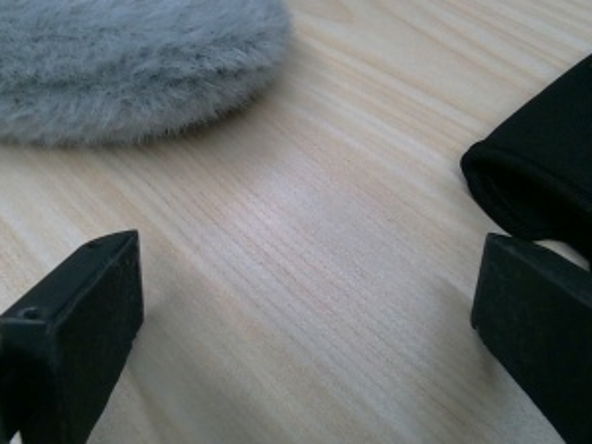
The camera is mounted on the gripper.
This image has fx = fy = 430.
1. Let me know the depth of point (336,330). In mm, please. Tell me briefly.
It's roughly 105 millimetres from the lens.
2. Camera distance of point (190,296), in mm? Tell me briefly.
The camera is 107 millimetres from point (190,296).
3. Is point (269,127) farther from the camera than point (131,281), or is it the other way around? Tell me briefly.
I'd go with point (269,127).
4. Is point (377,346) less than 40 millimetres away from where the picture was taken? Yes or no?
no
